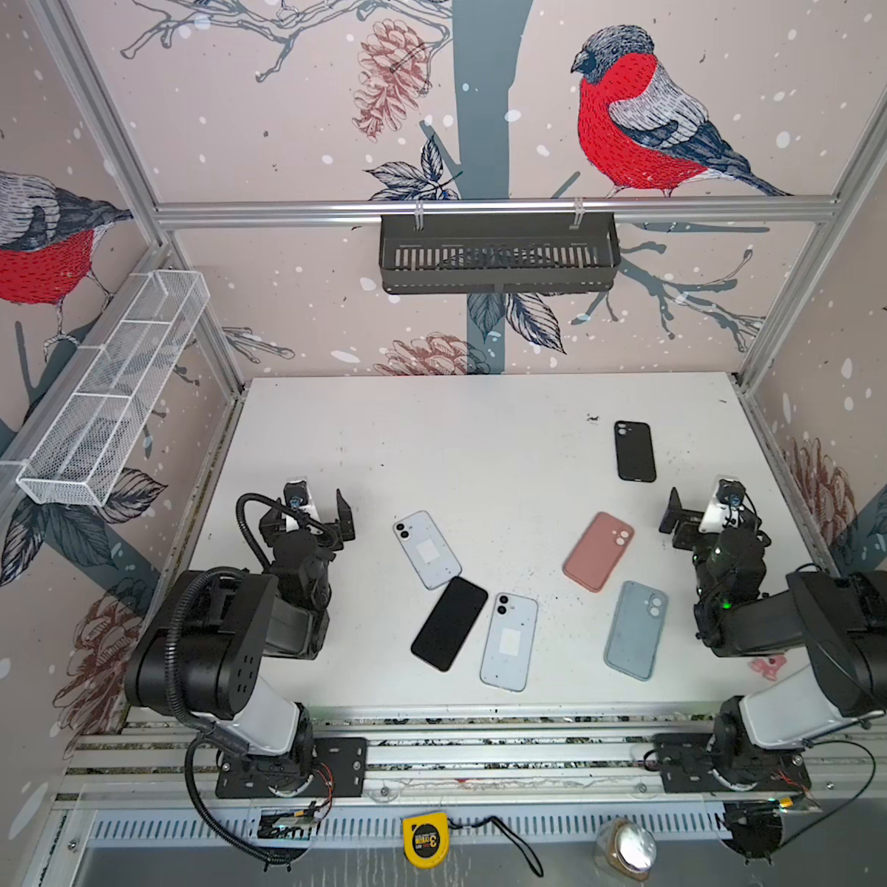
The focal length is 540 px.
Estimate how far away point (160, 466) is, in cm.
100.6
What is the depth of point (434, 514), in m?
1.01
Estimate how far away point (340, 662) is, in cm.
84.4
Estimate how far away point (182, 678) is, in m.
0.45
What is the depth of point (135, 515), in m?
0.93
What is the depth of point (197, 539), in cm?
99.3
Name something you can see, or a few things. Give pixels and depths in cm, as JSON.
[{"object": "black screen phone purple case", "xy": [443, 633], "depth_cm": 87.8}]
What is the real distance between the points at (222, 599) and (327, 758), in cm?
36.3
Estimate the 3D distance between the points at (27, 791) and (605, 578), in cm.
86.5
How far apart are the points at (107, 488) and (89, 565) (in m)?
0.21
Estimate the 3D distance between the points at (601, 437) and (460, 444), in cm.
29.8
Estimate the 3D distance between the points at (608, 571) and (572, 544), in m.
0.08
